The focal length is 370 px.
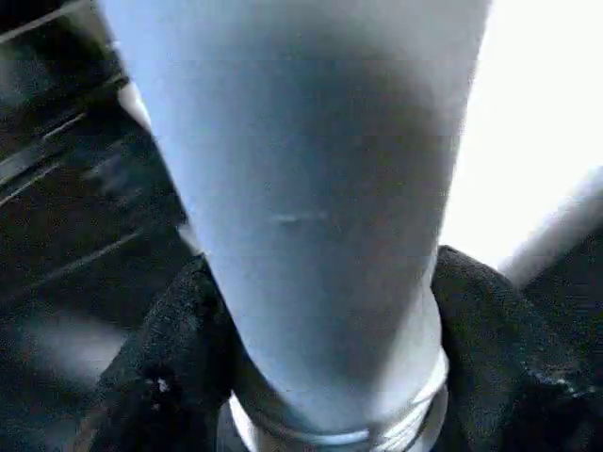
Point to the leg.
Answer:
[311,188]

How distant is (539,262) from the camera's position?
172mm
